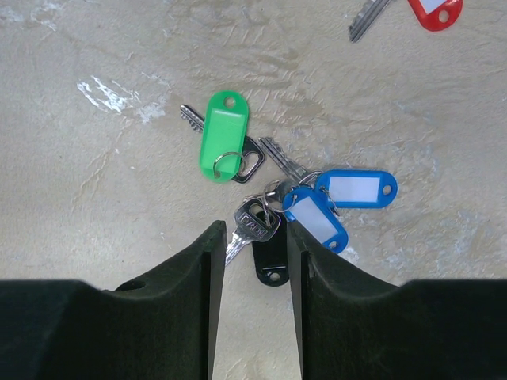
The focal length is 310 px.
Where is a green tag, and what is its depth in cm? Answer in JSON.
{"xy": [226, 119], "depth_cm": 16.4}
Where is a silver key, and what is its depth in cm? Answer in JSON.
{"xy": [250, 229], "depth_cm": 17.9}
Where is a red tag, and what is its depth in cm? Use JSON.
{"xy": [437, 15], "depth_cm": 16.0}
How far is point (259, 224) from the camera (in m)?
0.178
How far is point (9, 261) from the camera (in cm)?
17.9
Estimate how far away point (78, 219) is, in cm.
17.6
